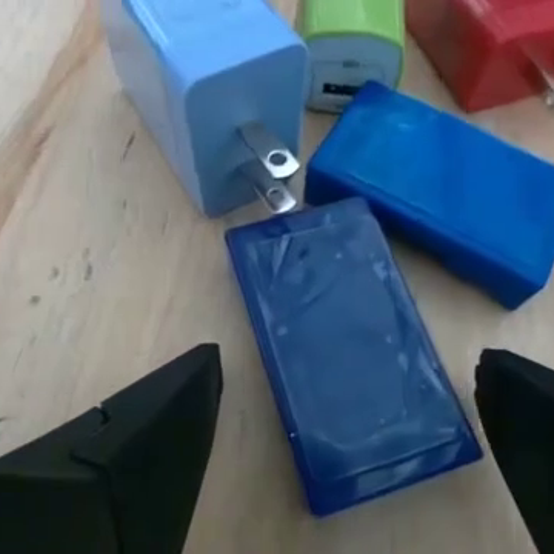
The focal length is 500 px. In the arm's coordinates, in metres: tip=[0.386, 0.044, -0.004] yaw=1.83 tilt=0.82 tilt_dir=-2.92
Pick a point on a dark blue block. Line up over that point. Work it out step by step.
Dark blue block: at (350, 348)
Going straight down, the gripper lands at: (344, 363)
Offset right in the picture ≈ -0.001 m
Offset up in the picture ≈ -0.001 m
Picture right, in the arm's axes = (cos(yaw), sin(yaw)) = (cos(1.83), sin(1.83)) = (-0.256, 0.967)
Picture up, in the arm's axes = (-sin(yaw), cos(yaw)) = (-0.967, -0.256)
Move = offset right × picture right + offset up × picture up = -0.001 × (-0.256, 0.967) + (-0.001) × (-0.967, -0.256) = (0.001, -0.001) m
Goal = tip + move = (0.386, 0.044) + (0.001, -0.001) = (0.387, 0.043) m
Distance to move = √(0.001² + (-0.001)²) = 0.001 m
Already lined up (within 0.02 m)? 0.001 < 0.02, so yes
